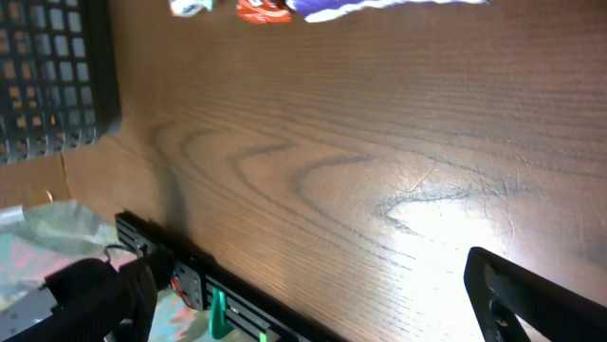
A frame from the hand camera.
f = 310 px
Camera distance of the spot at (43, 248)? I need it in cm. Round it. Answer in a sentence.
The estimated depth of the spot at (43, 248) from the camera is 81 centimetres.

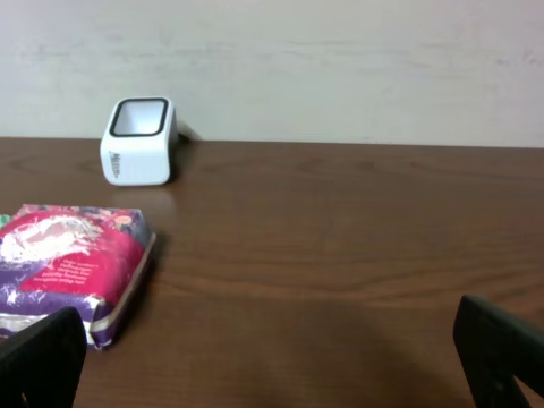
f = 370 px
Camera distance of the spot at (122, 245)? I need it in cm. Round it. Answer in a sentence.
The estimated depth of the spot at (122, 245) from the camera is 29 centimetres.

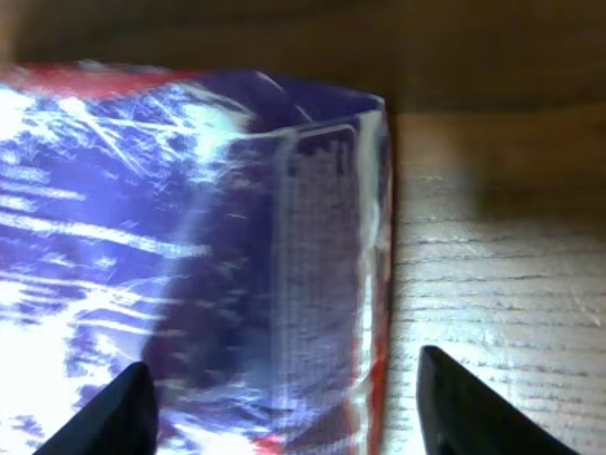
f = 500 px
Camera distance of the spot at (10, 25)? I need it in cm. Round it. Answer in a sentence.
The estimated depth of the spot at (10, 25) from the camera is 16 centimetres.

